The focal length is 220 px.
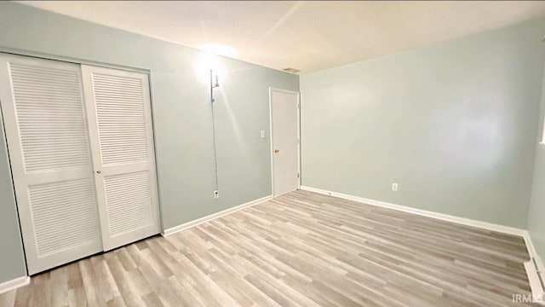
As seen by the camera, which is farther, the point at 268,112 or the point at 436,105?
the point at 268,112

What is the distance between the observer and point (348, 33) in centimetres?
245

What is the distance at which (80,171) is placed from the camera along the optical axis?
7.26 ft

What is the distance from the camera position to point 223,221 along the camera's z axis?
3.17 metres

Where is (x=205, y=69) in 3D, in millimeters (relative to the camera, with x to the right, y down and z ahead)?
(-931, -1169, 2996)

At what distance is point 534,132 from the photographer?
239 cm

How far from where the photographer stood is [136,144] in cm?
253

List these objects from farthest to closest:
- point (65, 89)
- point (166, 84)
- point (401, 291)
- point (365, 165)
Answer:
point (365, 165)
point (166, 84)
point (65, 89)
point (401, 291)

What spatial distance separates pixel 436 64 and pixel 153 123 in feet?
12.4

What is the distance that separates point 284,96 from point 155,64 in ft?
7.70

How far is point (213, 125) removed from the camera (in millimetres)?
3141

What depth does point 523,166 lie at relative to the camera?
2475mm

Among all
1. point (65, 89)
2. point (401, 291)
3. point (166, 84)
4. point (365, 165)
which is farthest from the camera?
point (365, 165)

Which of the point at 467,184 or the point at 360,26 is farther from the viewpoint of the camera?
the point at 467,184

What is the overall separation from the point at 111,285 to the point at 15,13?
244 centimetres

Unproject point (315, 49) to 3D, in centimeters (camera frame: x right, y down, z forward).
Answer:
(58, -142, 292)

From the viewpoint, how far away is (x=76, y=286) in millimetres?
1912

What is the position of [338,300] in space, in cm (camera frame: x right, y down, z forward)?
(51, 115, 168)

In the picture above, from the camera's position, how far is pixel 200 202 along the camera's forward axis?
10.1ft

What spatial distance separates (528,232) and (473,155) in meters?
0.97

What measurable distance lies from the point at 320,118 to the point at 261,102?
126cm

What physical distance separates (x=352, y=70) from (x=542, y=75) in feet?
7.05

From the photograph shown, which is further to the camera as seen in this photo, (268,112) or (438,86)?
(268,112)
